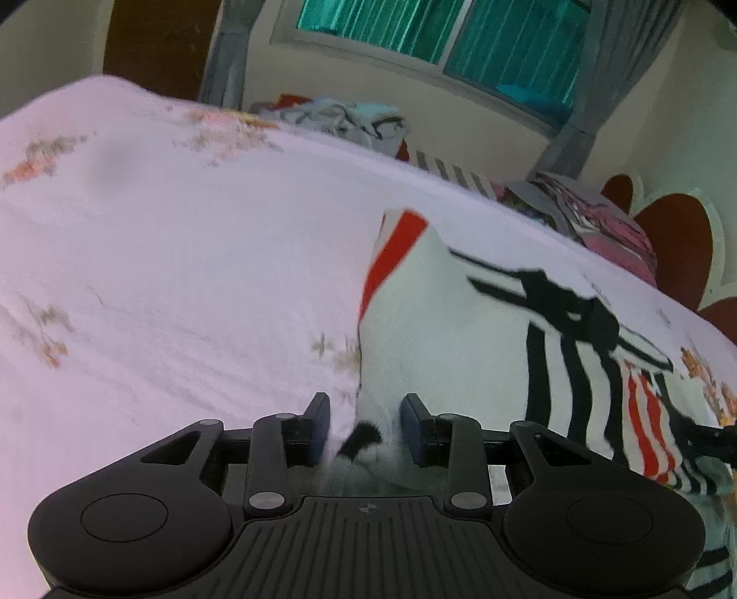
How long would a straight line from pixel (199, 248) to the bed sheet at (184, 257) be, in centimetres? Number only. 1.5
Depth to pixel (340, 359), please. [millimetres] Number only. 185
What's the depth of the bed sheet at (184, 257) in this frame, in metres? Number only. 0.199
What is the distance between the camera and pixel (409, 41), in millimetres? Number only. 1323
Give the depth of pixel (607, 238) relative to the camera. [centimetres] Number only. 89.3
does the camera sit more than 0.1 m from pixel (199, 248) Yes
